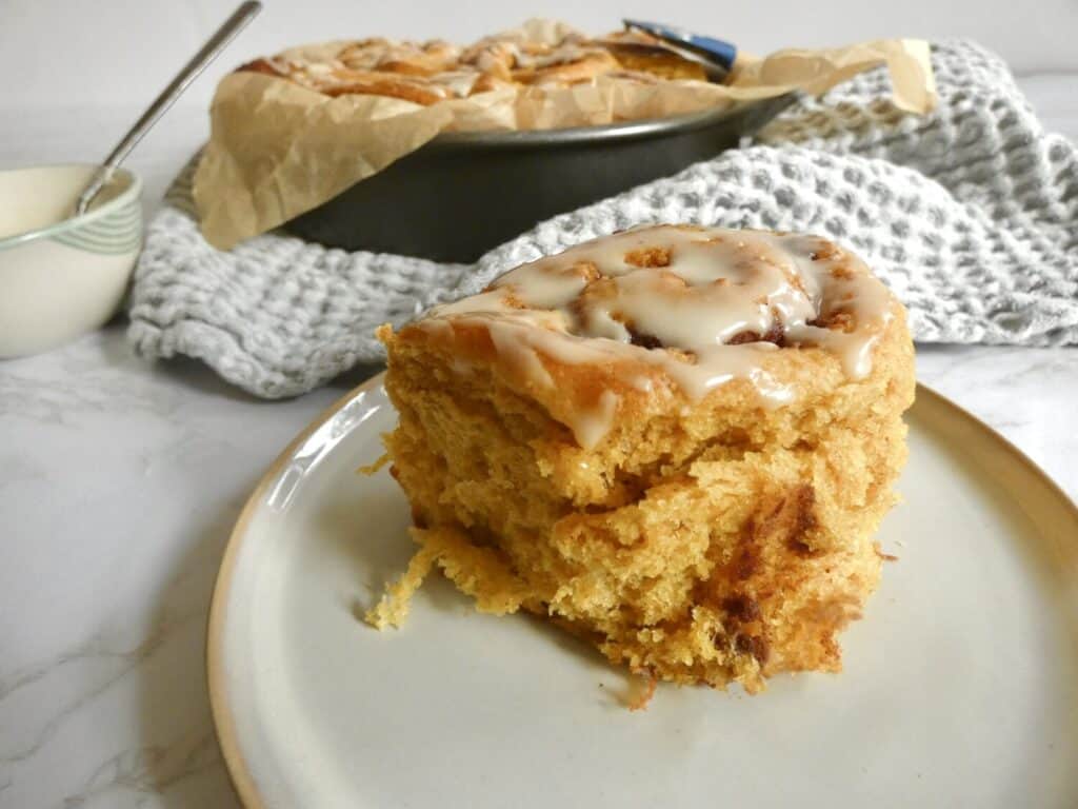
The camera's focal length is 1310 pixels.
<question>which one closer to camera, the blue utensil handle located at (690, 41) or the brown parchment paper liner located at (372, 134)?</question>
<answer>The brown parchment paper liner</answer>
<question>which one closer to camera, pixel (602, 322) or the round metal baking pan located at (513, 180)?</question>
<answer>Pixel (602, 322)</answer>
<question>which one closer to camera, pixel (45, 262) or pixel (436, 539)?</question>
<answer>Pixel (436, 539)</answer>
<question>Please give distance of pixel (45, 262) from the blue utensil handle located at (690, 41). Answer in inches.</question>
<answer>12.2 in</answer>
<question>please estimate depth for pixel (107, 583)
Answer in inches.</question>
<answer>16.6 in</answer>
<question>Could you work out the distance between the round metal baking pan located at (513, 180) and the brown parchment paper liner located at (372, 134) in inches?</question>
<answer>2.4 in</answer>
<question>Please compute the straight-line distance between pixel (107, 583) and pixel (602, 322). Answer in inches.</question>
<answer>7.2 in</answer>
